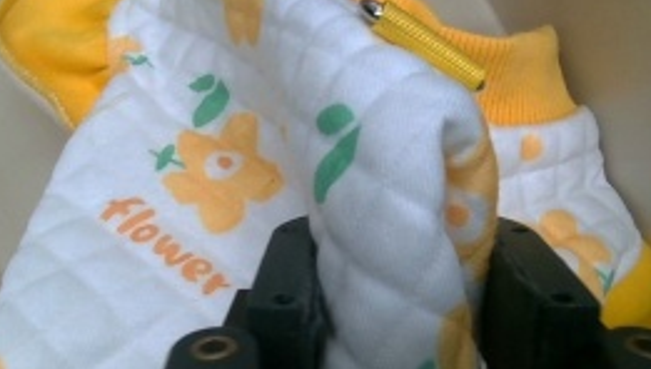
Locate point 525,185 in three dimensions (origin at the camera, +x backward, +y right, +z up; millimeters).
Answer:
(-135, 50, 0)

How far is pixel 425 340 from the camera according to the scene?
0.066m

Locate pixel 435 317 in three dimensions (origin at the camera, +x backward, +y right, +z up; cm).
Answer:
(-6.6, 1.4, -1.7)

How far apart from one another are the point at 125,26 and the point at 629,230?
0.143m

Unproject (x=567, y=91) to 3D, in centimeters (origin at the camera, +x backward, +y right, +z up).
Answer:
(-15.0, 6.7, 2.6)

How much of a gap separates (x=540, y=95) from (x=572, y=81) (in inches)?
0.84

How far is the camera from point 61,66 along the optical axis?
0.156 meters

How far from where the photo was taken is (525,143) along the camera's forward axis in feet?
0.444

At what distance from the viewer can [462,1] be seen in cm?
18.7

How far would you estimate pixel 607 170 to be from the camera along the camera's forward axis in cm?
15.1

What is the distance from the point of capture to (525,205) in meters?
0.134

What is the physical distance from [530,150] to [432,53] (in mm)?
39

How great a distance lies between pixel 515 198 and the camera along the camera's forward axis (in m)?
0.134

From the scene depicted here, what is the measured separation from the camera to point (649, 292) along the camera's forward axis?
0.138 metres

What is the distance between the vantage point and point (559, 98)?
0.474ft
